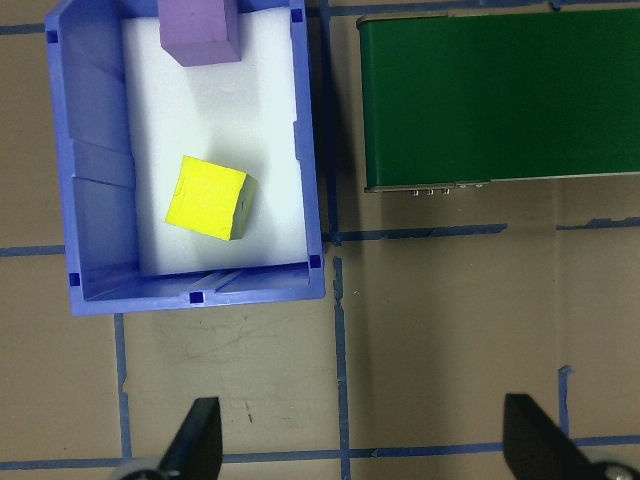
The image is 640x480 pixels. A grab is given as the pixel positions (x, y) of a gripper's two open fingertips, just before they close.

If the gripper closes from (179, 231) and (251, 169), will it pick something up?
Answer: Yes

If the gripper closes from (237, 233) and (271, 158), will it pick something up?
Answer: No

